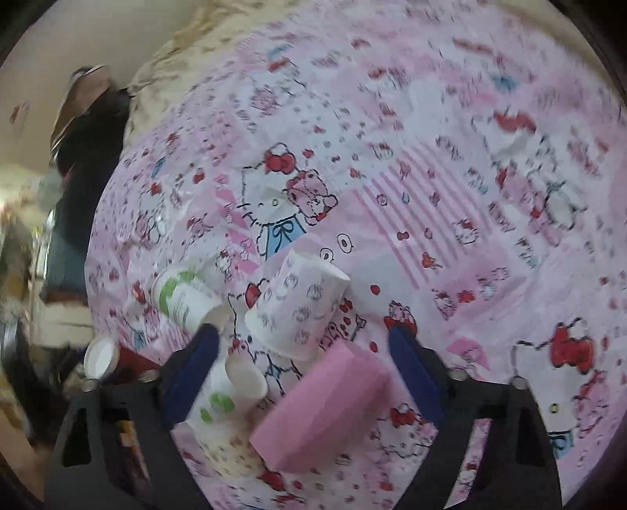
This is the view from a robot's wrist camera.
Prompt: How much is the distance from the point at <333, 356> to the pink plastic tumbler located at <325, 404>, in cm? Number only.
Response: 3.6

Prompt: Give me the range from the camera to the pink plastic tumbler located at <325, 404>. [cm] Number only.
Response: 14.7

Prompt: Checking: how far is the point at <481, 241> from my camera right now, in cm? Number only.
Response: 14.4

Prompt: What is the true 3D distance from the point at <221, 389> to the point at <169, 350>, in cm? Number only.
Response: 17.8

